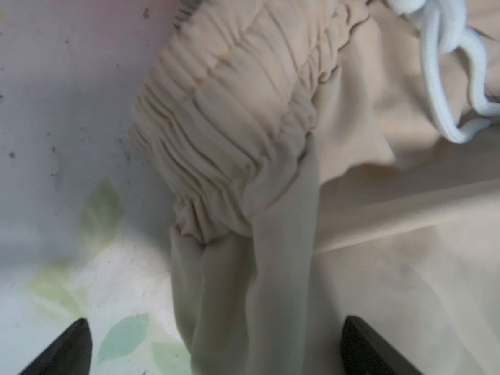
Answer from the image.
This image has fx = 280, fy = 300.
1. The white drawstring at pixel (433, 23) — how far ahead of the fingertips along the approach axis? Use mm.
55
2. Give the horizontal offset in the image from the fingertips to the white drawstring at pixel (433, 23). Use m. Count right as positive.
0.083
